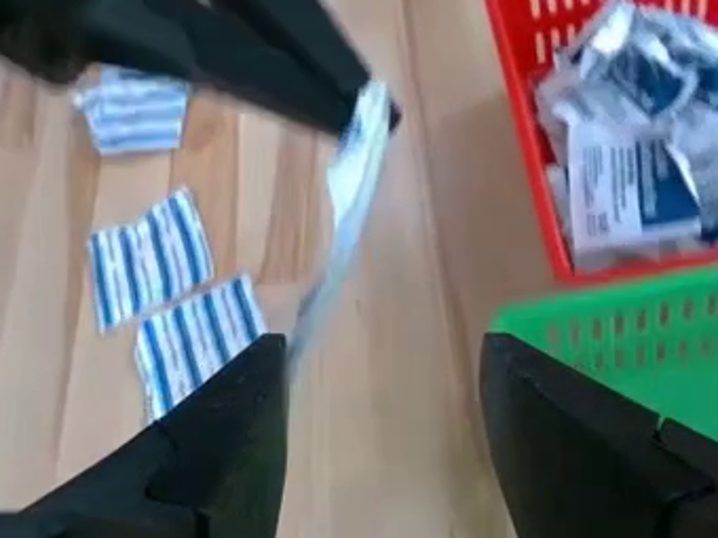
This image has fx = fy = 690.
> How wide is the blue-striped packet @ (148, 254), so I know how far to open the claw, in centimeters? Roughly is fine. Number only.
6
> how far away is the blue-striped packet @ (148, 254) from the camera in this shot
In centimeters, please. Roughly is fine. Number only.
35
